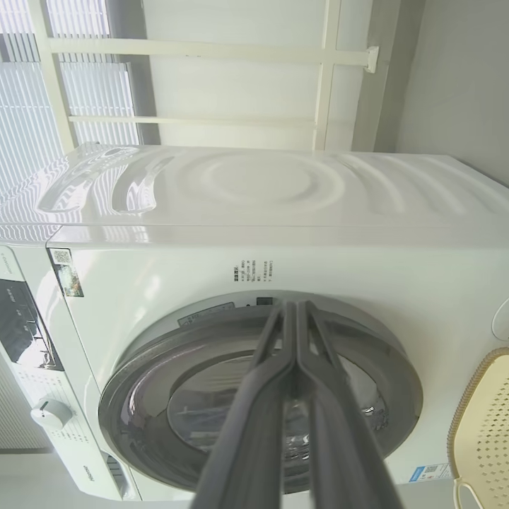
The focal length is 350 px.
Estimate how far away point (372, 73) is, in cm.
115.4
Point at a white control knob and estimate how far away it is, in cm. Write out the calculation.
Position in the image: (50, 413)
Edge pixels: (38, 402), (64, 424)
Apparent size = √((64 - 38)² + (424 - 402)²) = 34 px
Actual size ≈ 5.7 cm
Depth = focal length × actual size / apparent size = 350 × 5.7 / 34 = 58.7 cm
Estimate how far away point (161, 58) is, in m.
1.160
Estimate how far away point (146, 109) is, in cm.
124.4
